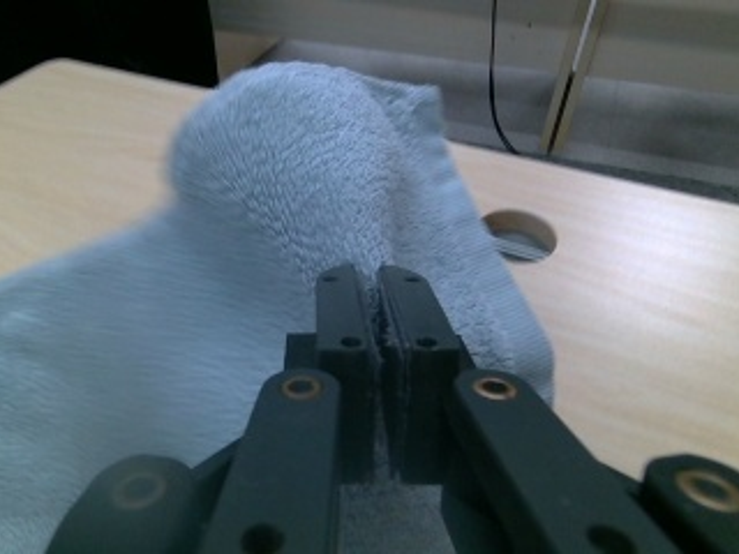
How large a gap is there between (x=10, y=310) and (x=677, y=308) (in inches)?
14.04

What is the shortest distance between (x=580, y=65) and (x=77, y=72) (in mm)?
1196

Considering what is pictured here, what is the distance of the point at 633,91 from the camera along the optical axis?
1.367 metres

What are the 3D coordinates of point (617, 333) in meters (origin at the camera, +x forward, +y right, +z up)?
(0.280, 0.131, -0.030)

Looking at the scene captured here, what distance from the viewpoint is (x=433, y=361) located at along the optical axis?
78mm

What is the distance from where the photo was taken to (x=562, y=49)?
50.53 inches

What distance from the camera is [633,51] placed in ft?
4.199

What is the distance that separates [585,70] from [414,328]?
4.728 ft

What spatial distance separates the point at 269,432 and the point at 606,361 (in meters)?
0.248

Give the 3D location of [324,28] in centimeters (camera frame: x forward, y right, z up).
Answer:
(144.1, -13.2, 71.8)

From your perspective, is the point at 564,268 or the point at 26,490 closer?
the point at 26,490

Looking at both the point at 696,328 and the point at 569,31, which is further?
the point at 569,31

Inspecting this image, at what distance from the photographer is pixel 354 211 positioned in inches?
5.18

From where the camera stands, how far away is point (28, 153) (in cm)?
40.5

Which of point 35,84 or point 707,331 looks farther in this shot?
point 35,84

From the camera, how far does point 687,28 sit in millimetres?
1215

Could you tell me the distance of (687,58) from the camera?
1.262 m
